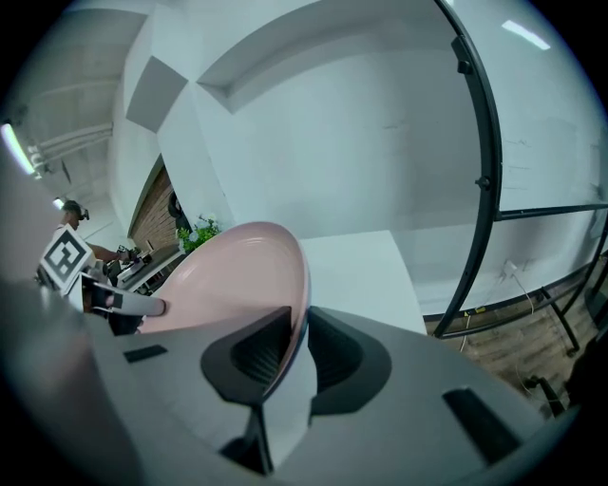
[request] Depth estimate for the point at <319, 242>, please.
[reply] 416mm
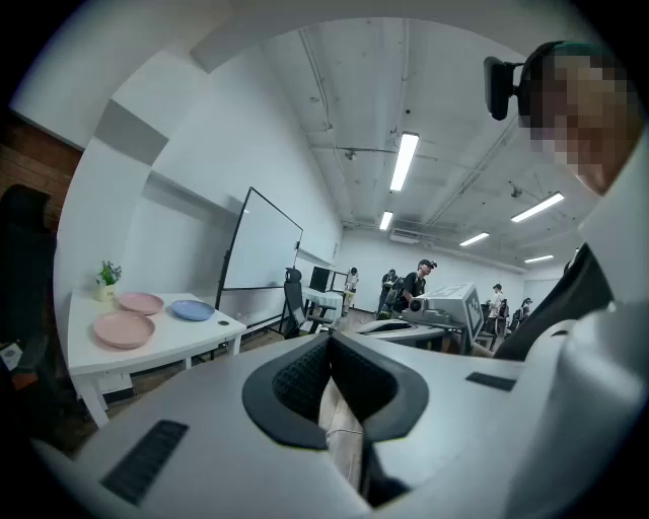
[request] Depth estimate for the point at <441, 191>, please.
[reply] 2803mm
